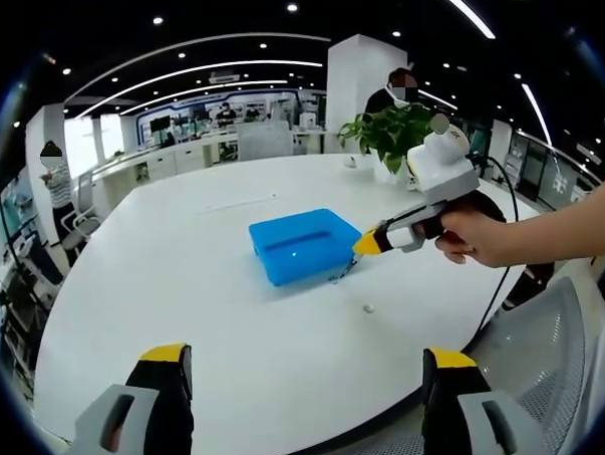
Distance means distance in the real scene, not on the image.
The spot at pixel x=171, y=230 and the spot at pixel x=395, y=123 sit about 75.2 cm from each other.
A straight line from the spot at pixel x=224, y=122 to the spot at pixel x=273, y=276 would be 526.1 cm long.
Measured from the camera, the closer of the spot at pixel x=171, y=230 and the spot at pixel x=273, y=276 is the spot at pixel x=273, y=276.
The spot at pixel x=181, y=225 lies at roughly 49.4 cm from the camera.
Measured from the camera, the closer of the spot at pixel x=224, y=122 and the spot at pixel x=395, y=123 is the spot at pixel x=395, y=123.
